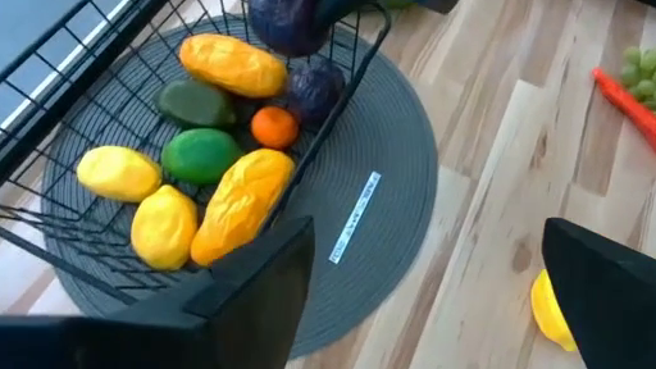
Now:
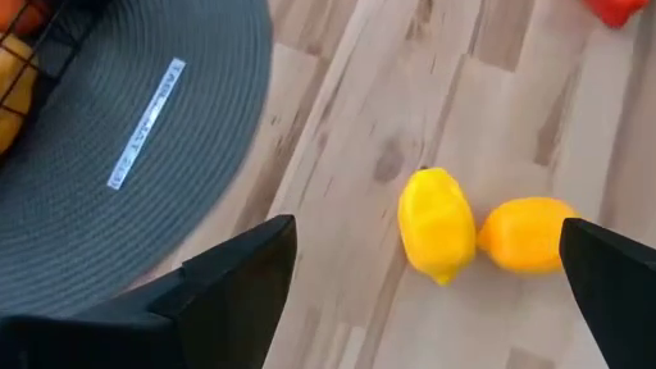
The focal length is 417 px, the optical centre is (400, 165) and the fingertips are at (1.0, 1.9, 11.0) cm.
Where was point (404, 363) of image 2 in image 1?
out of view
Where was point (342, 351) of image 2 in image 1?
out of view
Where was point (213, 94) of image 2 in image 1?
[400, 196]
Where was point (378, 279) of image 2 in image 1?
[518, 344]
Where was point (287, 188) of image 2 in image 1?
[452, 270]
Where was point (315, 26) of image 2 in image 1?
[467, 154]
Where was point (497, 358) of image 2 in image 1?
out of view
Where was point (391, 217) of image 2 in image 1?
[525, 299]
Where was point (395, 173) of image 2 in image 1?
[526, 266]
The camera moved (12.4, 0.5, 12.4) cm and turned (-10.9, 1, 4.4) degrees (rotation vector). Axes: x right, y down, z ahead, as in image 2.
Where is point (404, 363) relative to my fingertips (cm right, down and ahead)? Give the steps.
In image 1: out of view, so can't triangulate
Depth by eye ≈ 26.5 cm
Right of the camera = (x − centre x) × depth / focal length = (404 − 400) × 26.5 / 417 = 0.3 cm
Down from the camera = (y − centre y) × depth / focal length = (363 − 165) × 26.5 / 417 = 12.6 cm
Offset = (right, down, depth) − fingertips = (0.3, 12.6, 26.5) − (1.0, 1.9, 11.0) = (-0.7, 10.7, 15.5) cm
Between the fingers? no
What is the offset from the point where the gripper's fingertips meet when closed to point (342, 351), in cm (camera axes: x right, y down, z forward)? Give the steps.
In image 1: out of view, so can't triangulate
Depth by eye ≈ 26.3 cm
Right of the camera ≈ -3.7 cm
Down from the camera ≈ 11.9 cm
Offset = (right, down, depth) − fingertips = (-3.7, 11.9, 26.3) − (1.0, 1.9, 11.0) = (-4.7, 10.0, 15.3) cm
Between the fingers? no
